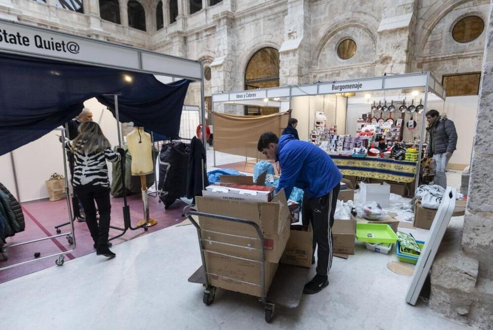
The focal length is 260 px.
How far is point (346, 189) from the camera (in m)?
4.363
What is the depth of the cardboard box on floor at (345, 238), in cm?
292.2
